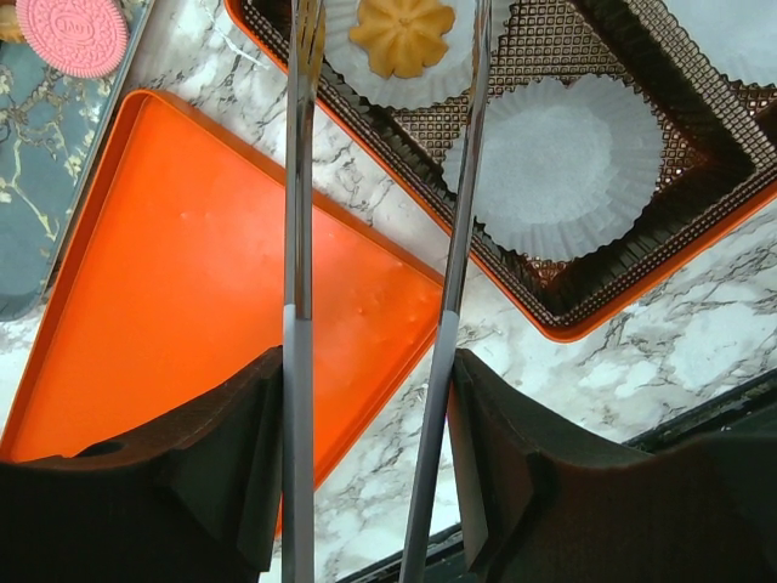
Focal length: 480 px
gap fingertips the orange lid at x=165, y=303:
195 mm.
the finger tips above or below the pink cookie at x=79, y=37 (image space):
Below.
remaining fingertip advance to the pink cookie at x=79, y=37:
156 mm.
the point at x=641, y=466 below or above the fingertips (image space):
Below.
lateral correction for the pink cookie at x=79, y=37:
Left.
